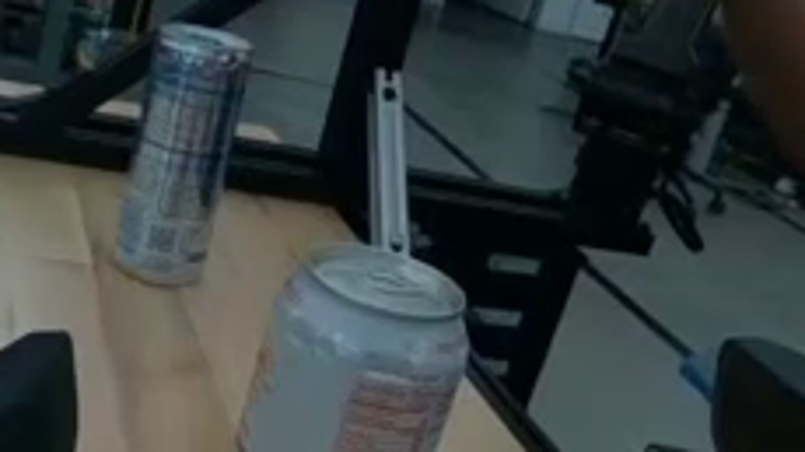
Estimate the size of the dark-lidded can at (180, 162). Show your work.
Physical span: about 14.2 cm
Opposite edges: (155, 282), (209, 29)
Apparent span = sqrt((209 - 155)^2 + (282 - 29)^2) = 259 px
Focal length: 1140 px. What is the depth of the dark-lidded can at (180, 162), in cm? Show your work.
Distance = focal length * physical span / apparent span = 1140 * 14.2 / 259 = 62.5 cm
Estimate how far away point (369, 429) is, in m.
0.350
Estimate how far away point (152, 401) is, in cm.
50.9
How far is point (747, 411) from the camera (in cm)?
10.2
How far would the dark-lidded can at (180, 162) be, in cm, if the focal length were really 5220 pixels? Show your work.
Distance = focal length * physical span / apparent span = 5220 * 14.2 / 259 = 286.2 cm
